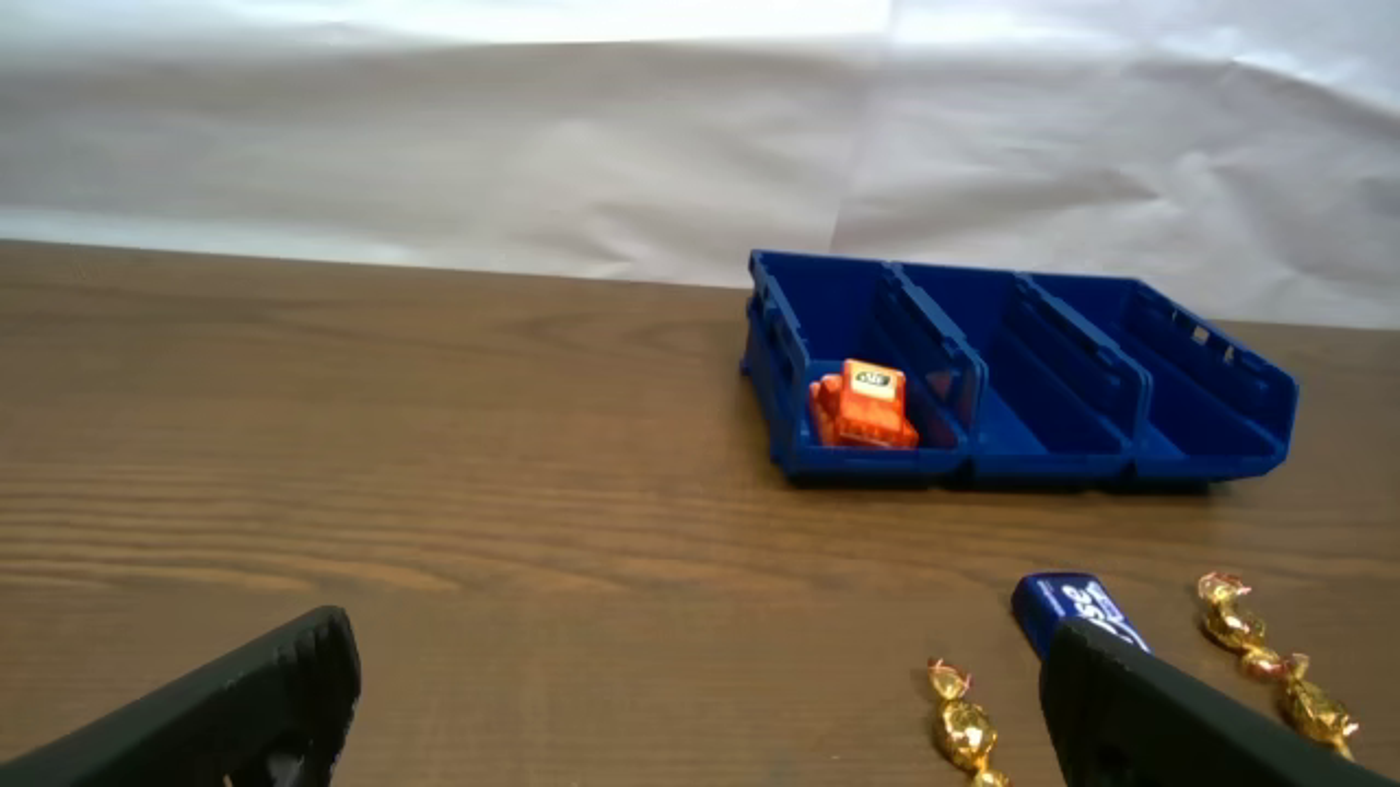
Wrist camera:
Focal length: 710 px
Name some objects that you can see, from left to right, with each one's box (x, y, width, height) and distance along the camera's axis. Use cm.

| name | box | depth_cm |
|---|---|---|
| blue plastic bin | [744, 251, 232, 230] | 50.2 |
| orange toy car | [809, 359, 110, 89] | 39.5 |
| blue plastic bin | [897, 265, 249, 216] | 44.5 |
| gold wrapped candy | [928, 660, 83, 127] | 27.0 |
| blue plastic bin | [1032, 273, 265, 208] | 43.9 |
| gold wrapped candy | [1197, 573, 161, 186] | 29.0 |

